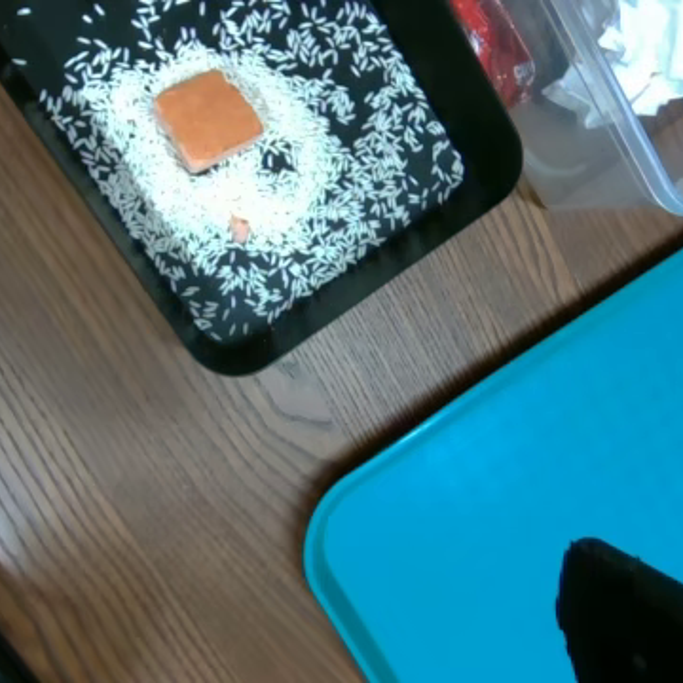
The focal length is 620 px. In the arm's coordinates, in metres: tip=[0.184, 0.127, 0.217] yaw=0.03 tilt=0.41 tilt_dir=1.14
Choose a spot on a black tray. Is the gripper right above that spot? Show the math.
Black tray: pixel (425, 31)
Where the gripper would land: (184, 367)
Offset right in the image ≈ 0.114 m
Offset up in the image ≈ 0.167 m
Image right, in the arm's axes = (cos(yaw), sin(yaw)) = (cos(0.03), sin(0.03)) = (1.000, 0.030)
Image up, in the arm's axes = (-sin(yaw), cos(yaw)) = (-0.030, 1.000)
Move = offset right · image right + offset up · image up = 0.114 · (1.000, 0.030) + 0.167 · (-0.030, 1.000) = (0.109, 0.170) m
Target = tip + move = (0.184, 0.127) + (0.109, 0.170) = (0.293, 0.297) m
Length of the move = √(0.109² + 0.170²) = 0.202 m
Lined up (within 0.02 m)? 0.202 ≥ 0.02, so no
